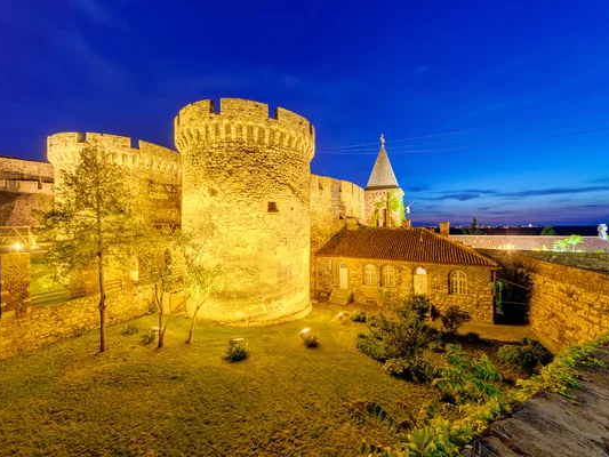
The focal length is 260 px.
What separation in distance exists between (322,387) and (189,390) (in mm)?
4305

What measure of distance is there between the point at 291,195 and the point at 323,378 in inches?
359

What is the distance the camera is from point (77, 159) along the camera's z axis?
14.6 m

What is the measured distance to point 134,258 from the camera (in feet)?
50.4

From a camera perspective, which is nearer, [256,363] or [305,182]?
[256,363]

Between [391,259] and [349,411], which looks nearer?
[349,411]

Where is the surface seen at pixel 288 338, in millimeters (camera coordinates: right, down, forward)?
(-773, 5310, 12441)

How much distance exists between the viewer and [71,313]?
12046 mm

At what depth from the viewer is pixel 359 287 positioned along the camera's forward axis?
61.5 feet

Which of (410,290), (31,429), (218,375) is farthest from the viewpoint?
(410,290)

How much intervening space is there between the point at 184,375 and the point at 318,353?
17.1 feet

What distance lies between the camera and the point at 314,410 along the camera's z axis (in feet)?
24.4

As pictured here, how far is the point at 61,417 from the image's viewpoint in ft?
22.6

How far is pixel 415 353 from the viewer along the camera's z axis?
9876mm

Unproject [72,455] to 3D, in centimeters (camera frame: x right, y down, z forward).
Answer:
(-527, 515, 577)

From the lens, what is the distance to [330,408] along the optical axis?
7517 millimetres

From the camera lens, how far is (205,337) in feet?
39.8

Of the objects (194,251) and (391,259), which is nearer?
(194,251)

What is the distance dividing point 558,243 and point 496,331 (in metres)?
22.5

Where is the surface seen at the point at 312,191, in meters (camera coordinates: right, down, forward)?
(0.65, -3.06, 21.33)

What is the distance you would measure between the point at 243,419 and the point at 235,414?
1.10 feet

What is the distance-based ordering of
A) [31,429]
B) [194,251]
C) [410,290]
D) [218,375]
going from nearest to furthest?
[31,429] < [218,375] < [194,251] < [410,290]

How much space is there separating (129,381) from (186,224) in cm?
788
